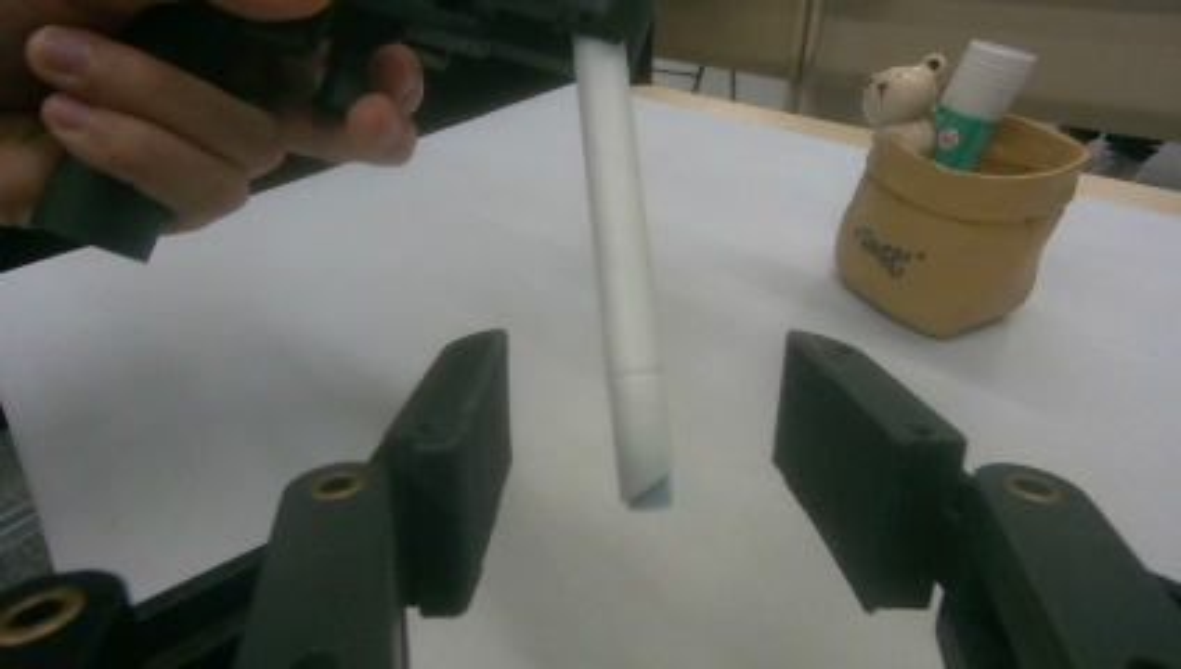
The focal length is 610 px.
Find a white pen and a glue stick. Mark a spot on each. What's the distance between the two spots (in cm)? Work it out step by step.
White pen: pixel (600, 57), depth ≈ 14.7 cm
Glue stick: pixel (995, 68), depth ≈ 24.0 cm
Gap in the image plane ≈ 16.5 cm
Depth gap = 24.0 - 14.7 = 9.3 cm
Distance = √(gap in the image plane² + depth gap²) = √(16.5² + 9.3²) = 18.9 cm
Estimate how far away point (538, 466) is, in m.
0.225
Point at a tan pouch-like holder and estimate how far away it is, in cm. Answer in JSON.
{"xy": [945, 229], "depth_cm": 23.9}
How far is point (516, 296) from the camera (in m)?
0.314
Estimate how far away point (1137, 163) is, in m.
1.718
